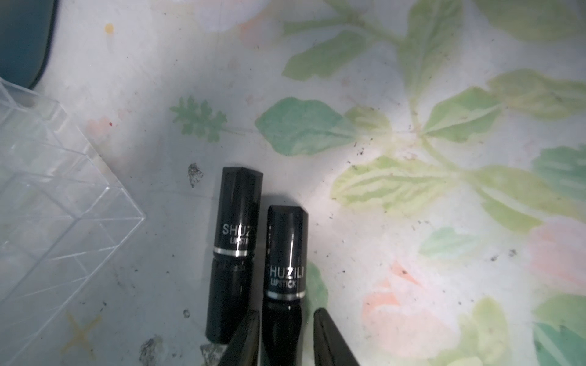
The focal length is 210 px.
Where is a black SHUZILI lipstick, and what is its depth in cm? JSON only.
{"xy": [235, 243], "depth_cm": 9.4}
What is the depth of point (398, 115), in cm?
10.6
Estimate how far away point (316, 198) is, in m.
0.11
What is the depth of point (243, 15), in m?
0.12
